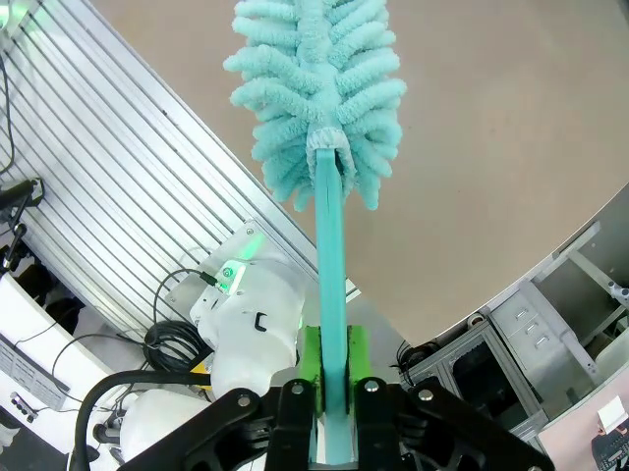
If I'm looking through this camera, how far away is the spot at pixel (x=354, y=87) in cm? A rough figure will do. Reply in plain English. That's 11 centimeters.
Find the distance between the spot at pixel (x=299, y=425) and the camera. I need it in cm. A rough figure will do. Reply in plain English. It's about 9 centimeters away.
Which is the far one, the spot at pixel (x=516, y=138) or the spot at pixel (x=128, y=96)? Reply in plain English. The spot at pixel (x=128, y=96) lies farther out.
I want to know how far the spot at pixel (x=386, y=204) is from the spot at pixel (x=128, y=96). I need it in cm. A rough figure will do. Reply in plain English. Around 43 centimeters, point to point.
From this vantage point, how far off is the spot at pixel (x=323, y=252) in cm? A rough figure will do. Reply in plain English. Estimated at 12 centimeters.
